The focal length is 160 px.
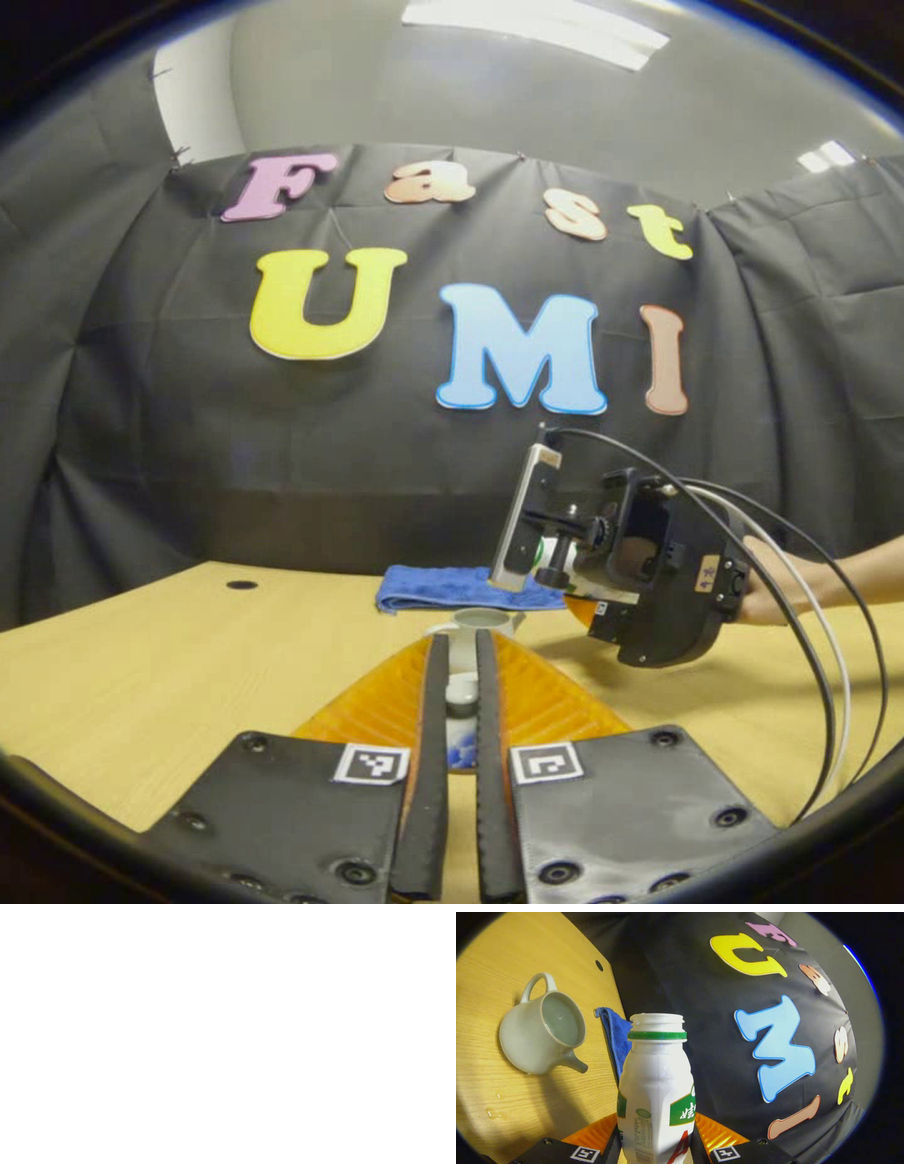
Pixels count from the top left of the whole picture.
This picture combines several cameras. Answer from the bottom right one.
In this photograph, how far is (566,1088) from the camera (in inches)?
6.34

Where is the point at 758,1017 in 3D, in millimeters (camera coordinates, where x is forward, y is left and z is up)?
(452, -265, 80)

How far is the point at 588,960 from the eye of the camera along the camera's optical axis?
369mm

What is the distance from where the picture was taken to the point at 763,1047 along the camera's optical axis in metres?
0.441

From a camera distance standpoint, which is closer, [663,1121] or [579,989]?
[663,1121]

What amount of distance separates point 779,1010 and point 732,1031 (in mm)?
219

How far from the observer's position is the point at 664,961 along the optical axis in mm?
506

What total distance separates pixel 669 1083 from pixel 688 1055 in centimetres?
37.7

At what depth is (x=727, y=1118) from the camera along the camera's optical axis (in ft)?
1.404

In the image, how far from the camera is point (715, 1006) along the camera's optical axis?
469mm

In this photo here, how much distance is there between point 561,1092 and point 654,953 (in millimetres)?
575

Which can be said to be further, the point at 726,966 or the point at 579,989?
the point at 726,966

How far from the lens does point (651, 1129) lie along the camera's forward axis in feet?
0.257

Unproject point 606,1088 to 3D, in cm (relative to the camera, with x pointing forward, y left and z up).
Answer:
(25.4, 14.2, -11.2)

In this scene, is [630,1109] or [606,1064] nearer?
[630,1109]

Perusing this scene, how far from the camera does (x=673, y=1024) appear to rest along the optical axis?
0.306ft

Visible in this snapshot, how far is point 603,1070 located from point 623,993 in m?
0.355
